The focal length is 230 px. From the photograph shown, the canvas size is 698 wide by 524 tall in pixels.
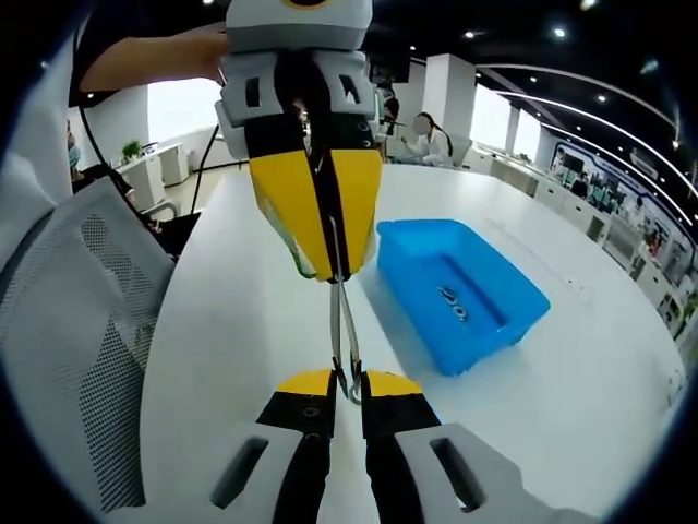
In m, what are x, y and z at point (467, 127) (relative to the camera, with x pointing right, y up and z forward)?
(2.237, 2.682, 3.426)

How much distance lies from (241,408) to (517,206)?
0.80 meters

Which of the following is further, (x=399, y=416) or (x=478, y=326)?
(x=478, y=326)

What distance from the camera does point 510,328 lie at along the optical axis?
0.13 m

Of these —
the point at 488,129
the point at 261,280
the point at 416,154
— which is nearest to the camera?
the point at 261,280

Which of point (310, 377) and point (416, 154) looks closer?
point (310, 377)

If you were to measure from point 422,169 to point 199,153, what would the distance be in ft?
14.19

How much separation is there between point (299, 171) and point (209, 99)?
15.328 feet

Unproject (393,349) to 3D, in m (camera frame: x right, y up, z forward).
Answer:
(0.035, -0.068, 0.178)

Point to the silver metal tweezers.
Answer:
(341, 326)

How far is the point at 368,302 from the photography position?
22.0 cm

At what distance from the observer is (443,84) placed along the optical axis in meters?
2.87

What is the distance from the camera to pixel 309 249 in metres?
0.07

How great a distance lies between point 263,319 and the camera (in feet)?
0.63

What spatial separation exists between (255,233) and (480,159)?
3294mm

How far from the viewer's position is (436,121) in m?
3.36

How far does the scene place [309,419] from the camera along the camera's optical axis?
6.2cm

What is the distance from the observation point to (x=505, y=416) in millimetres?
123
